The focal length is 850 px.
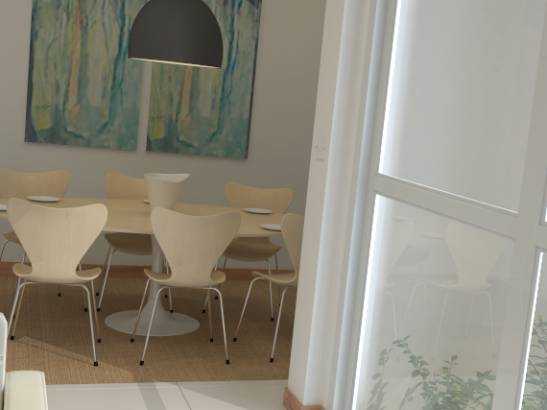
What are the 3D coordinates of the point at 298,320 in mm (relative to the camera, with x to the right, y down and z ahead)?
(128, 577, 4252)

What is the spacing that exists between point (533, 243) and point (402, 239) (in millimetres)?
963

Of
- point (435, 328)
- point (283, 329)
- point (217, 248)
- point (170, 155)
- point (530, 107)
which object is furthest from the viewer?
point (170, 155)

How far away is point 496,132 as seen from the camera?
286cm

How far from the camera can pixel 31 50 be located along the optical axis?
6496 mm

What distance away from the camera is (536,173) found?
102 inches

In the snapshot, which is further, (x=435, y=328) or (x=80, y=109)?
(x=80, y=109)

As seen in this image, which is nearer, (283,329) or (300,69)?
(283,329)

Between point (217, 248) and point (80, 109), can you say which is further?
point (80, 109)

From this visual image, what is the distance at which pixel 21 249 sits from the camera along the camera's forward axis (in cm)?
671

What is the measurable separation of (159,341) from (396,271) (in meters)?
2.22

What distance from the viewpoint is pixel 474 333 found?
9.59 ft

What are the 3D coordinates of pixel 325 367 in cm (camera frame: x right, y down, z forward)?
(25, 79, 411)

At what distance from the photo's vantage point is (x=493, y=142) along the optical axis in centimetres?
287

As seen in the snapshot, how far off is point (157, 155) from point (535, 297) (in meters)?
4.69

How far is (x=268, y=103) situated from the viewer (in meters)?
7.08

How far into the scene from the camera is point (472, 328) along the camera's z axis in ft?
9.63

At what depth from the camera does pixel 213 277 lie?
16.8 feet

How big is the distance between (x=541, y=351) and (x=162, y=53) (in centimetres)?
334

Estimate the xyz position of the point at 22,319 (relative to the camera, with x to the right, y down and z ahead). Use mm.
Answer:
(-1592, 729, 5550)

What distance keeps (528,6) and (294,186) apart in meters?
4.61

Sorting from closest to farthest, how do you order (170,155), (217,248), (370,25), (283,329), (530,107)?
1. (530,107)
2. (370,25)
3. (217,248)
4. (283,329)
5. (170,155)

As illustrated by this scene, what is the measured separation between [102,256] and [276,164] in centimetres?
161
